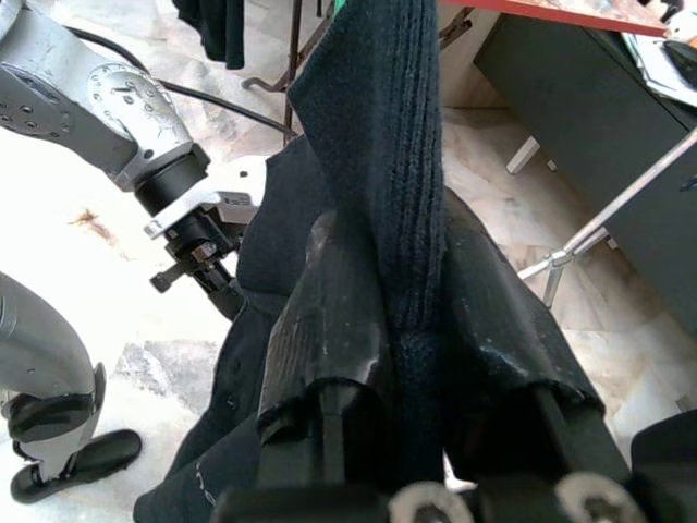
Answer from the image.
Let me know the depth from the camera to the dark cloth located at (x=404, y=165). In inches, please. Roughly 2.4 inches.
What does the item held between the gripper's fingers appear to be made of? Dark knitted fabric.
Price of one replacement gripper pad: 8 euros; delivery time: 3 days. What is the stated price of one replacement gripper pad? 8 euros.
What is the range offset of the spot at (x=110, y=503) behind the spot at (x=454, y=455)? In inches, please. Roughly 27.6 inches.
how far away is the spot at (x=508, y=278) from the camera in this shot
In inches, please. Roughly 2.5 inches.
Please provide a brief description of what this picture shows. A robot's black gripper fingers are holding a dark knitted cloth above a pale floor, with a silver robotic arm at the left.
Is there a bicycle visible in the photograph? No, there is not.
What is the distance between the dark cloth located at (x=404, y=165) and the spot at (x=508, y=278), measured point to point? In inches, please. Roughly 0.9 inches.
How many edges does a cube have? A cube has twelve edges.
